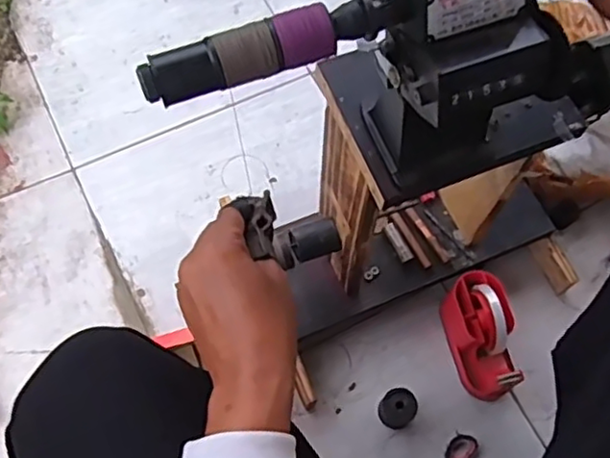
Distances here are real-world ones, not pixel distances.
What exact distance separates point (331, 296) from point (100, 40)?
0.595m

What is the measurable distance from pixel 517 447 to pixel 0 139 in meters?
0.860

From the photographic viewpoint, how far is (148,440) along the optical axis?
0.500m

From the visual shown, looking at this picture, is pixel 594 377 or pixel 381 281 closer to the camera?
pixel 594 377

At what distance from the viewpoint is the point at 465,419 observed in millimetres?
826

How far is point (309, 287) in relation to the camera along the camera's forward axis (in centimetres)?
80.9

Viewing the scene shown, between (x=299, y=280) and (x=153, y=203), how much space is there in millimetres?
279

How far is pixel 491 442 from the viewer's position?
0.817m

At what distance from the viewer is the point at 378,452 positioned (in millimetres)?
817

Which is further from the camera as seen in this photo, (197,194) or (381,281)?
(197,194)

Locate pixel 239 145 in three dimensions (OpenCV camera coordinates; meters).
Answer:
(-0.101, -0.128, 0.995)

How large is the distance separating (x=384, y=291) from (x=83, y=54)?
0.630 meters

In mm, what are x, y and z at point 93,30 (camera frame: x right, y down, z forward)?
(-349, -327, 1071)

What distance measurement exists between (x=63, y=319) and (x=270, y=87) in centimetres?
47.0

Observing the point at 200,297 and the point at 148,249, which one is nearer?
the point at 200,297

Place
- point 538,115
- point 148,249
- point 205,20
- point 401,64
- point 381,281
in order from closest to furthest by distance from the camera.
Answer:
point 401,64 → point 538,115 → point 381,281 → point 148,249 → point 205,20

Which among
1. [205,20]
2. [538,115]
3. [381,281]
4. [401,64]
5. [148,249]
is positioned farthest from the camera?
[205,20]

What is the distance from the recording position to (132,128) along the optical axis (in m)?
1.009

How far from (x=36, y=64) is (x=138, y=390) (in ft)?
2.394

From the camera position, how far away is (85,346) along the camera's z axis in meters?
0.496

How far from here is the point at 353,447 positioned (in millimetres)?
822

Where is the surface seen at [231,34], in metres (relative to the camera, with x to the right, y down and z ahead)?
(-0.043, -0.112, 0.373)

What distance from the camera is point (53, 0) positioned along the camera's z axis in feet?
3.567
